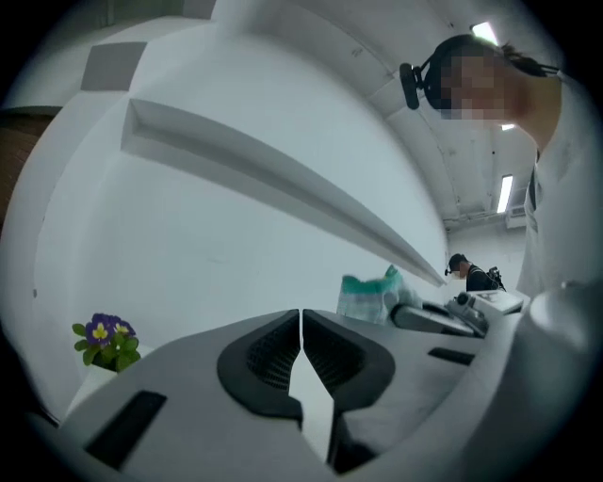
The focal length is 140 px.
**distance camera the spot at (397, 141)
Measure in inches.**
55.1 inches.

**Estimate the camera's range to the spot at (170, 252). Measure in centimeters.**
The depth is 39.6 centimeters.

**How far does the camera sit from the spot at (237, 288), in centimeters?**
Roughly 50.4 centimeters.

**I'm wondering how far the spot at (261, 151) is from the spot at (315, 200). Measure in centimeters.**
Looks like 37.2 centimeters.

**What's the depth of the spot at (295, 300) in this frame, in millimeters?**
Approximately 619 millimeters.

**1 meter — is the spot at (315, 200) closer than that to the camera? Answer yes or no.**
Yes

